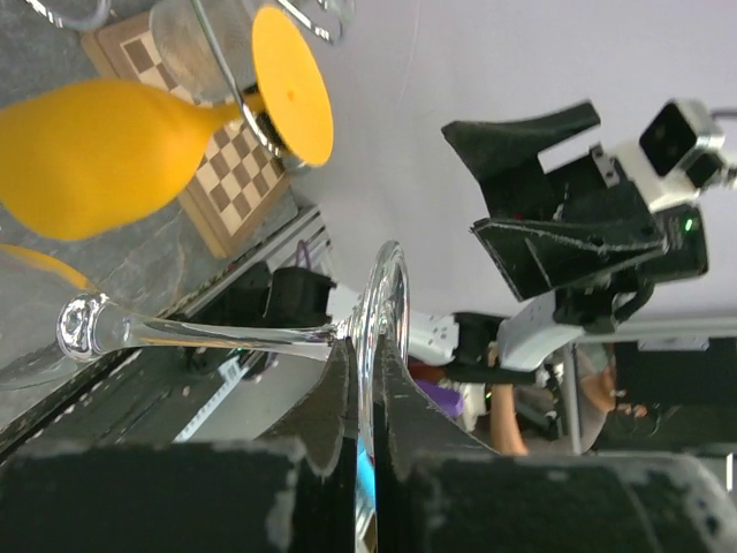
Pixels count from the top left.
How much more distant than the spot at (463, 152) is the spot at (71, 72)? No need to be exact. Around 14 centimetres.
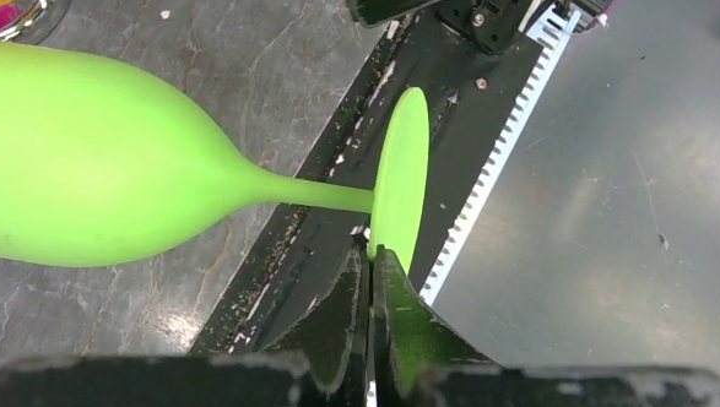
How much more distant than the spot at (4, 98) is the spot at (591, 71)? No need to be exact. Around 31 centimetres.
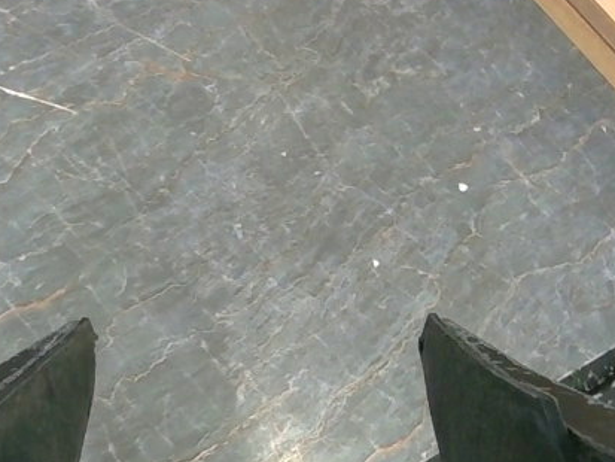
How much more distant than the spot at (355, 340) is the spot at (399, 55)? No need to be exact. Around 10 centimetres.
